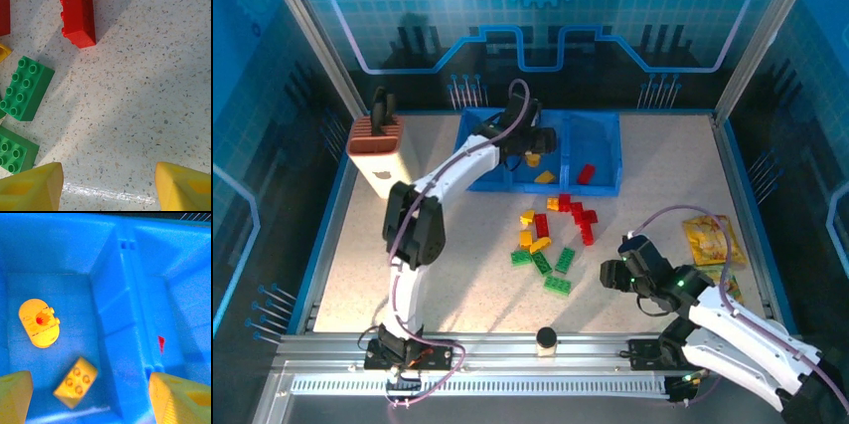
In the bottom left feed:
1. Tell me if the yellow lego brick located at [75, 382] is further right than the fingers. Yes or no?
no
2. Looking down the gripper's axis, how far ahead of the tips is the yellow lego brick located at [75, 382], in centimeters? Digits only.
8.9
